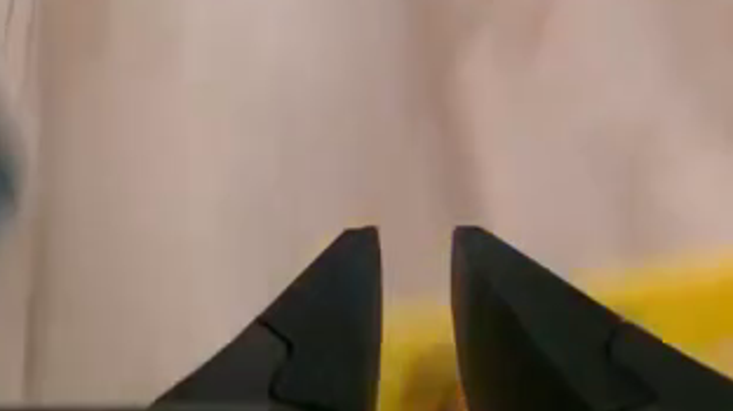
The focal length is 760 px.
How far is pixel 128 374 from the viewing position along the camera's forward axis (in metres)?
0.21

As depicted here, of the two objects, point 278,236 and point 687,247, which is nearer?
point 278,236

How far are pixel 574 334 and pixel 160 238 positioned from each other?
0.17m

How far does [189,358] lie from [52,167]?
0.229ft

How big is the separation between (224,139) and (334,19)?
0.06 meters

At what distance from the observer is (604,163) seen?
0.27 meters

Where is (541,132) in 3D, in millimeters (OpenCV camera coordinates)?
(61, -26, 267)

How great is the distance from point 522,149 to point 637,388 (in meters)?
0.20

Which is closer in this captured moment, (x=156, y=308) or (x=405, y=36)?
(x=156, y=308)

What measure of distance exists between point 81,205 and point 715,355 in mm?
202

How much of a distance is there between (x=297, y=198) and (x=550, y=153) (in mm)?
91

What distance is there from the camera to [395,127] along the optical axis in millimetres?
255

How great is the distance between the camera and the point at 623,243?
25.9 centimetres

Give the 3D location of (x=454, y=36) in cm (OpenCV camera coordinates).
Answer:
(3.2, -6.2, 27.3)

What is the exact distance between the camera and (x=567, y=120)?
271 mm

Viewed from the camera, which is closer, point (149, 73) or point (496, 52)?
point (149, 73)

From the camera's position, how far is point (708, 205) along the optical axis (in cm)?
27.2

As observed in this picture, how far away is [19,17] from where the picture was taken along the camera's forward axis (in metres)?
0.24

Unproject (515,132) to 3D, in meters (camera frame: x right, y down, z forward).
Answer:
(0.052, -0.026, 0.265)

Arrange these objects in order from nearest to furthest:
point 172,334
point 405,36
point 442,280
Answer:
point 172,334, point 442,280, point 405,36

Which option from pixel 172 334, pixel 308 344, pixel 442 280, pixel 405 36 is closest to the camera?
pixel 308 344

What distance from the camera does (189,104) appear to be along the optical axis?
9.49 inches

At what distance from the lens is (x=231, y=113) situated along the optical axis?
24.3 cm
